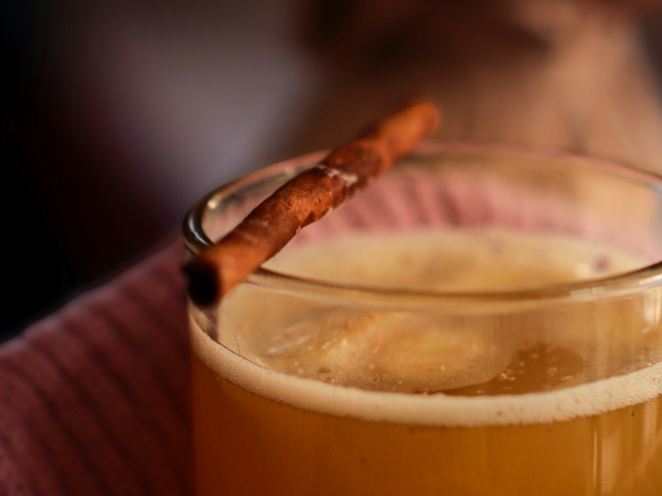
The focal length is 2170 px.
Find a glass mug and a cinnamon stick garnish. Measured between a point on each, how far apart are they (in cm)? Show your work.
Glass mug: at (486, 428), depth ≈ 30.9 cm
Cinnamon stick garnish: at (306, 199), depth ≈ 32.2 cm
Offset in the image plane ≈ 4.2 cm
Depth offset = 32.2 − 30.9 = 1.3 cm
Total distance = √(offset in the image plane² + depth offset²) = √(4.2² + 1.3²) = 4.4 cm
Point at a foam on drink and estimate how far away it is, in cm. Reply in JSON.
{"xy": [436, 338], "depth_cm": 31.3}
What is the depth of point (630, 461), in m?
0.32
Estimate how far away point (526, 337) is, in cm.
31.2
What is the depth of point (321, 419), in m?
0.31
